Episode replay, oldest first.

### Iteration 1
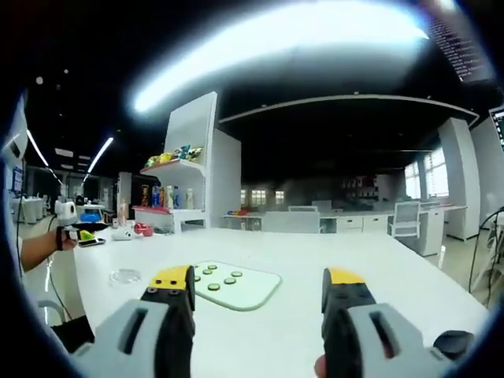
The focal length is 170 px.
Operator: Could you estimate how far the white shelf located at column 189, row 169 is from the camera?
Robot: approximately 1.25 m
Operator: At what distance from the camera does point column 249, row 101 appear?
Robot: approximately 2.78 m
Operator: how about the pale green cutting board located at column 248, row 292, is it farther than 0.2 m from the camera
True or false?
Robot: true
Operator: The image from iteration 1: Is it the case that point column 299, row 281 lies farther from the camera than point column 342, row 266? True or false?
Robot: false
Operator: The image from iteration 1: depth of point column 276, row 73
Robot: approximately 2.08 m

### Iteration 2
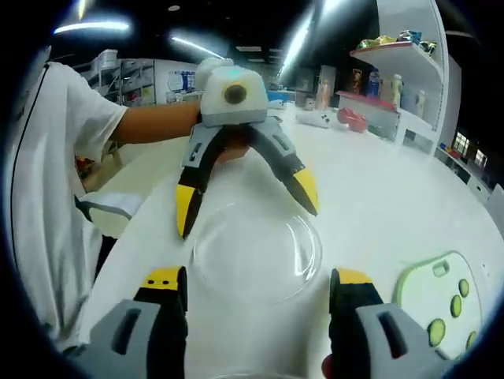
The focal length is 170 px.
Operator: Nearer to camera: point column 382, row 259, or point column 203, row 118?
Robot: point column 382, row 259
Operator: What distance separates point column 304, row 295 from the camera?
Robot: approximately 0.10 m
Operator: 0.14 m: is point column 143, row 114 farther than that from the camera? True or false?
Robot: true

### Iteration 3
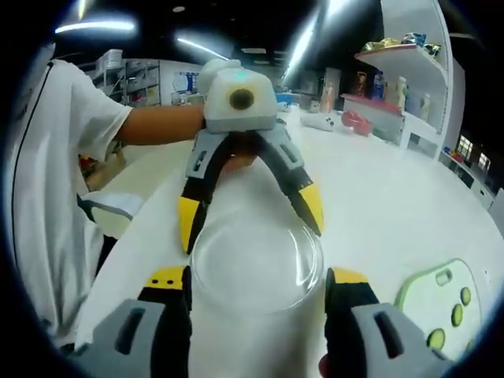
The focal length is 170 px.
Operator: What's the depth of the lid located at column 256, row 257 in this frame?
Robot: approximately 0.13 m
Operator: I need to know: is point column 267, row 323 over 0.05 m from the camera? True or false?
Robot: true

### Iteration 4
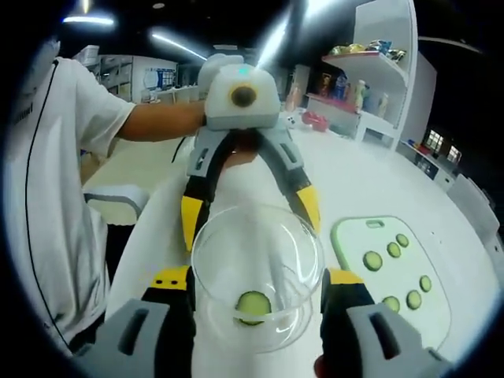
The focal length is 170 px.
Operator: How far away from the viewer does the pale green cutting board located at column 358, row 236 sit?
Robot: approximately 0.21 m
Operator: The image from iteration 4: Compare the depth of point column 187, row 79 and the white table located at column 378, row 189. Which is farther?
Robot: point column 187, row 79
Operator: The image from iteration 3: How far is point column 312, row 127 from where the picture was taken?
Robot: approximately 0.54 m
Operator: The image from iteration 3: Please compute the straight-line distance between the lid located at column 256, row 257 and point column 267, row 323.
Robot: approximately 0.06 m
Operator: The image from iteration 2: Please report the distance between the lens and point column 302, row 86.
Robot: approximately 5.12 m
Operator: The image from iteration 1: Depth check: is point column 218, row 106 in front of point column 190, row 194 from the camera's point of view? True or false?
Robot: false
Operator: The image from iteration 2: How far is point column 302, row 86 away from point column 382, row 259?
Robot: approximately 6.47 m
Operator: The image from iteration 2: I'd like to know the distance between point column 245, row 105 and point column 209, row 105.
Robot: approximately 0.04 m
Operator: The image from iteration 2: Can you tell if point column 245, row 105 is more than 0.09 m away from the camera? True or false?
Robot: true
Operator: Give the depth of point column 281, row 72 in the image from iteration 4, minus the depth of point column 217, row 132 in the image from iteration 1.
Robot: 1.50 m
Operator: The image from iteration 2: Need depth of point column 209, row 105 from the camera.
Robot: approximately 0.15 m
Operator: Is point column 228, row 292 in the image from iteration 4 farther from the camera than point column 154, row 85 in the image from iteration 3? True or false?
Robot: false
